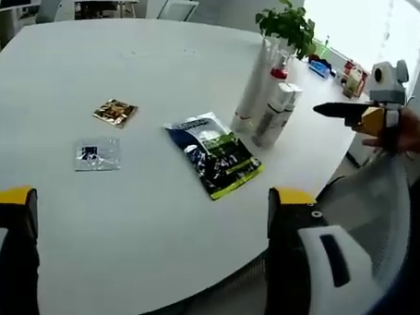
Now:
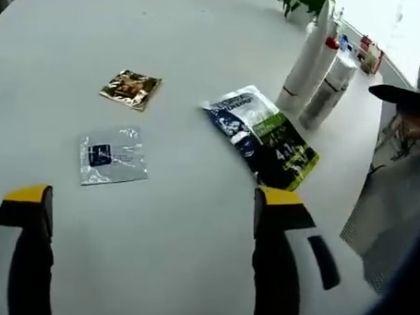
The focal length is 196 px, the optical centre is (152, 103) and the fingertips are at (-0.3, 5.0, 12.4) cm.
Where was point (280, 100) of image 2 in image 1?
[233, 123]
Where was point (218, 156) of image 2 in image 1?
[174, 164]
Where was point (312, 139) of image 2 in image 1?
[262, 153]
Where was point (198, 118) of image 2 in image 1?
[162, 135]
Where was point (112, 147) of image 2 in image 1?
[98, 149]
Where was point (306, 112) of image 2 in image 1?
[256, 132]
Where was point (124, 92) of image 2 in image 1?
[109, 115]
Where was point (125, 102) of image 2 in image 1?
[109, 122]
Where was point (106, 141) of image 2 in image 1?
[94, 145]
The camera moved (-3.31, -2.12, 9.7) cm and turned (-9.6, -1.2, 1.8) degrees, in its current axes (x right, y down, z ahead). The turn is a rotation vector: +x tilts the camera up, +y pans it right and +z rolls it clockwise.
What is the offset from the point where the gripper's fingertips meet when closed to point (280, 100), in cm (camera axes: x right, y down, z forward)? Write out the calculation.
Same point in image 1: (233, 123)
Lens distortion: too large to triangulate
Depth by eye: about 25.7 cm
Right of the camera: about 19.9 cm
Down from the camera: about -0.4 cm
From the fingertips = (right, down, depth) - fingertips = (19.9, -0.4, 25.7) - (-0.3, 5.0, 12.4) = (20.2, -5.4, 13.3) cm
Between the fingers? no
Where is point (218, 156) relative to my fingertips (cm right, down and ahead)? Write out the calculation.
Same point in image 1: (174, 164)
Lens distortion: too large to triangulate
Depth by eye: about 19.7 cm
Right of the camera: about 7.1 cm
Down from the camera: about 5.8 cm
From the fingertips = (right, down, depth) - fingertips = (7.1, 5.8, 19.7) - (-0.3, 5.0, 12.4) = (7.4, 0.8, 7.3) cm
Between the fingers? no
